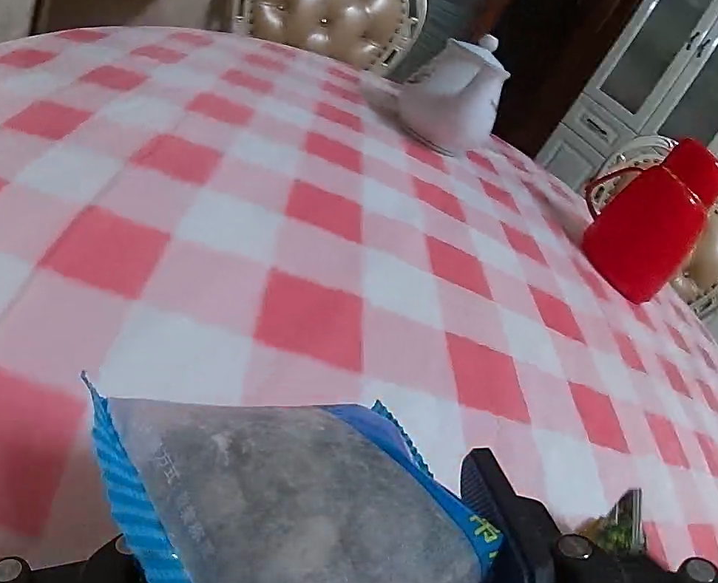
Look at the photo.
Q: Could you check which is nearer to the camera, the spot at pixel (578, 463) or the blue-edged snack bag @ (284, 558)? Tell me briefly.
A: the blue-edged snack bag @ (284, 558)
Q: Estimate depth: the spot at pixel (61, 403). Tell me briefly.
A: I'd say 13.3 cm.
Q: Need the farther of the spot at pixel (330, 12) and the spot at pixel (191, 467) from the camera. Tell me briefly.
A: The spot at pixel (330, 12) is the farther one.
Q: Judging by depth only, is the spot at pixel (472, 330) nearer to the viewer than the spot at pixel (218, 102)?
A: yes
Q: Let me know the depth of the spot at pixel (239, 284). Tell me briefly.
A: The depth is 22.1 cm.
